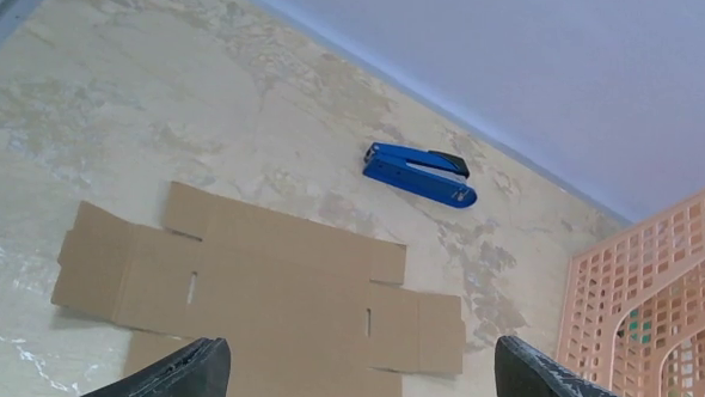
Prompt: Should you shift left or right to be lined up with the plain brown cardboard paper box @ (261,281)?
Response: left

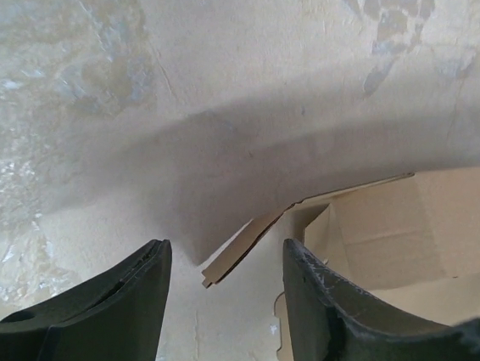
Prompt: Should you shift left or right to be lined up with the plain brown cardboard paper box @ (442,238)?
Response: right

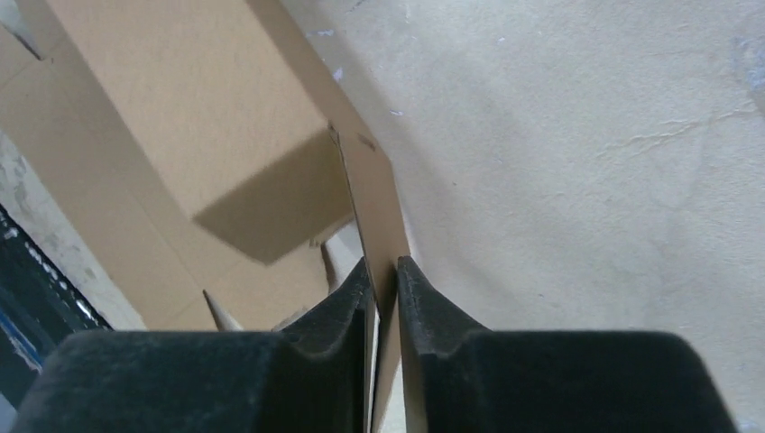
Prompt: Should you shift left or right to be lined up with the plain brown cardboard paper box @ (163,261)?
Response: left

